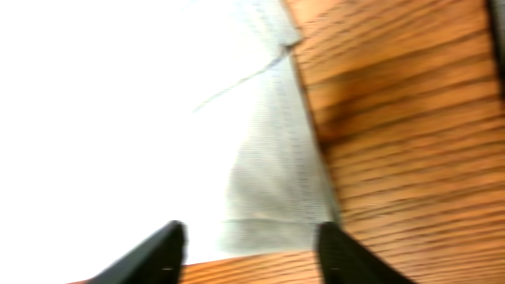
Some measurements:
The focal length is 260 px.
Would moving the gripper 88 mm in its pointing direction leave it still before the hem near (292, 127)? No
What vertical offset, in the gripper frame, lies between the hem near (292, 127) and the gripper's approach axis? Up 25 mm
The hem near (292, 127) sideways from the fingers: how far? Right 20 mm
